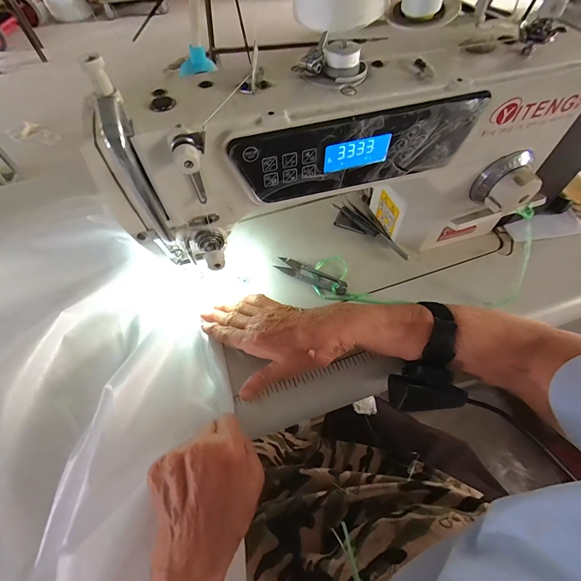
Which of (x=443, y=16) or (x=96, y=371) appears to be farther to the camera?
(x=443, y=16)

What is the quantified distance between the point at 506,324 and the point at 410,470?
26.6 centimetres

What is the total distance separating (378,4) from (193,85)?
0.435 metres

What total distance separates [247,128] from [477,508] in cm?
47.8

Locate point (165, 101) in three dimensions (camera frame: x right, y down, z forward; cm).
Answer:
(-8.9, -13.4, 21.9)

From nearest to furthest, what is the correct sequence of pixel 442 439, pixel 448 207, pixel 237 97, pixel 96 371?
1. pixel 237 97
2. pixel 96 371
3. pixel 448 207
4. pixel 442 439

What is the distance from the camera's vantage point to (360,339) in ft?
0.961

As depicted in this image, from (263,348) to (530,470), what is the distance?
0.876 meters

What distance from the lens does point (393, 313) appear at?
30.7 cm

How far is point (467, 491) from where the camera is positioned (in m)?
0.402

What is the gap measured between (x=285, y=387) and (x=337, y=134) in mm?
244

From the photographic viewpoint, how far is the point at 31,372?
0.290 m

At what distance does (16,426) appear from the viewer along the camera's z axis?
0.273 m

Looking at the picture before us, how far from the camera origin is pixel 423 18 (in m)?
0.492

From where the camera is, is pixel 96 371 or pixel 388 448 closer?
pixel 96 371

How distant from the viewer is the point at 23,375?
0.937 ft

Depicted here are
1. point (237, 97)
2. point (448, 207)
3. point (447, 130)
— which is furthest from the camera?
point (448, 207)

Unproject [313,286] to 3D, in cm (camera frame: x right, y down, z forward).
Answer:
(2.9, -0.6, 39.1)

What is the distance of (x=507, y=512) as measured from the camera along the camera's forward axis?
217 mm

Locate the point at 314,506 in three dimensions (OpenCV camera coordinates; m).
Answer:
(0.032, 0.293, 0.420)

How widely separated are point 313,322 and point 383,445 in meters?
0.313

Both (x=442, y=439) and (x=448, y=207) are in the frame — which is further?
(x=442, y=439)

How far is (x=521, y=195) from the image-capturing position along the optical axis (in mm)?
310
